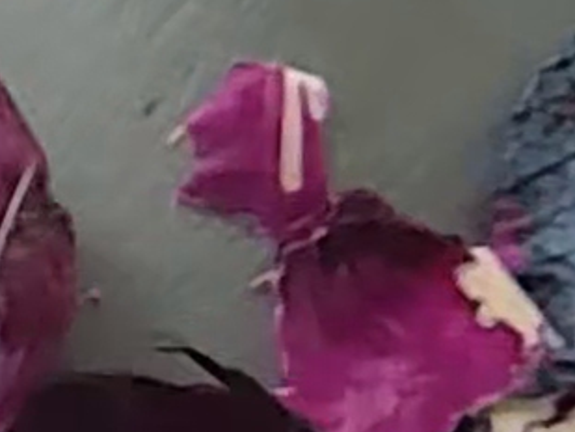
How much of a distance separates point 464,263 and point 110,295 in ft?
0.353

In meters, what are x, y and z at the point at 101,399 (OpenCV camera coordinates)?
(-0.050, 0.049, 0.399)

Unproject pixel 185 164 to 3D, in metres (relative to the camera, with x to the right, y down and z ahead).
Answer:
(-0.032, -0.016, 0.461)

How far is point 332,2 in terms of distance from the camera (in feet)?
1.568

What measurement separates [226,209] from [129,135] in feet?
0.127

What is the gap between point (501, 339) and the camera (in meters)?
0.434

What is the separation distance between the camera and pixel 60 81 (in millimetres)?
466

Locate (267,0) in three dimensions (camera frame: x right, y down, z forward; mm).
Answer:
(-7, -69, 472)

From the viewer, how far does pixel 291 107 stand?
461mm

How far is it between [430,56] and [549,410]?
11.9cm

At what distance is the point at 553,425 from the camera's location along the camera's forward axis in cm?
44.4

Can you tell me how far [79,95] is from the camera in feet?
1.528

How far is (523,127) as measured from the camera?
0.454m

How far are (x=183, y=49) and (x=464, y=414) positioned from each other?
0.468 feet

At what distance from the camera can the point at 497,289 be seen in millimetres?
434

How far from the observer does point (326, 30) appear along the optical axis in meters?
0.476
